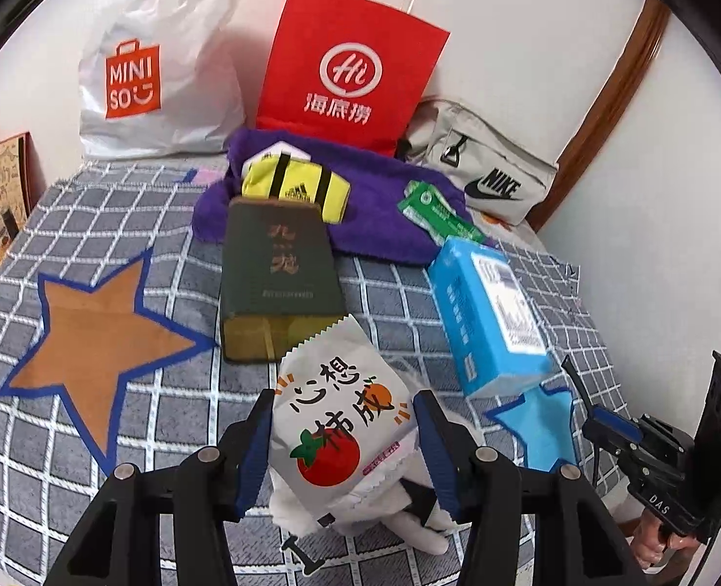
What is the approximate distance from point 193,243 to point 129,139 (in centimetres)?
22.0

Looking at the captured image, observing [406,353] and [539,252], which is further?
[539,252]

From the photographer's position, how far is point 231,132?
1.162ft

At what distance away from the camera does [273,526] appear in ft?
0.440

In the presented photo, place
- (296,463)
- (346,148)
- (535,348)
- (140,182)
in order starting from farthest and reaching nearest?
(346,148) > (140,182) > (535,348) > (296,463)

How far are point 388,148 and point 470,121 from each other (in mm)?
154

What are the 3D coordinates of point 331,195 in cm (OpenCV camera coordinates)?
(-2.9, -10.1, 29.9)

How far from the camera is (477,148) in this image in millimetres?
449

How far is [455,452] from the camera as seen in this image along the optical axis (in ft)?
0.244

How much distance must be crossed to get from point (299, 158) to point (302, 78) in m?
0.168

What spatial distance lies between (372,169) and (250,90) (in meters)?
0.237

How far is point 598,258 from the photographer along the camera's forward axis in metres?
0.558

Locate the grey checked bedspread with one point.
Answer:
(80, 487)

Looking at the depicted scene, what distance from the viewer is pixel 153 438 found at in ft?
0.457

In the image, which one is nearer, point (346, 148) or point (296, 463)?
point (296, 463)

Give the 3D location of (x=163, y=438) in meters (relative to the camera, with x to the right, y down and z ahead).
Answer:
(-0.124, 0.089, 0.142)

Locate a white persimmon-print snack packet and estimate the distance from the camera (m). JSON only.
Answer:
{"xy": [347, 421], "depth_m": 0.097}

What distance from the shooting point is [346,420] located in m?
0.098

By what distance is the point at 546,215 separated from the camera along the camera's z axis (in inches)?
27.76
